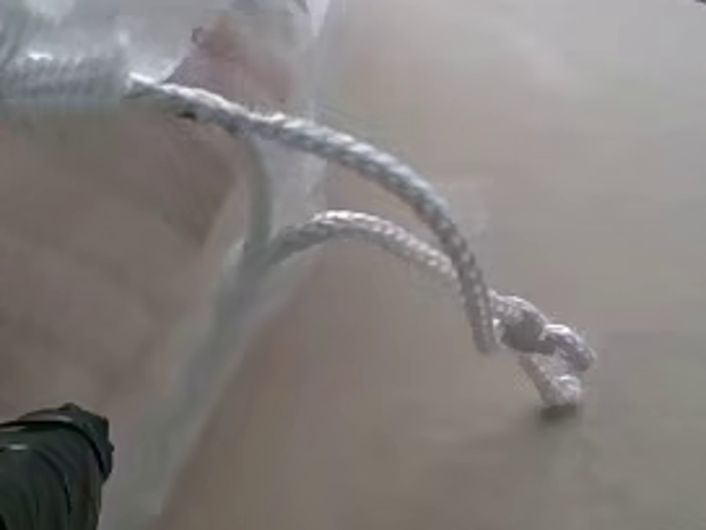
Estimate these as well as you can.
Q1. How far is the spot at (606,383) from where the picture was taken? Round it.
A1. Roughly 0.16 m

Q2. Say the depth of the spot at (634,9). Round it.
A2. Roughly 0.24 m

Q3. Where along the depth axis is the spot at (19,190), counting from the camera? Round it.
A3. Roughly 0.13 m

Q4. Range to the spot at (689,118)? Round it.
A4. Roughly 0.21 m

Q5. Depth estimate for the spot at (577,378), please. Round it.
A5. Roughly 0.16 m

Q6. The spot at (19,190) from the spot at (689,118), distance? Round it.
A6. Roughly 0.14 m

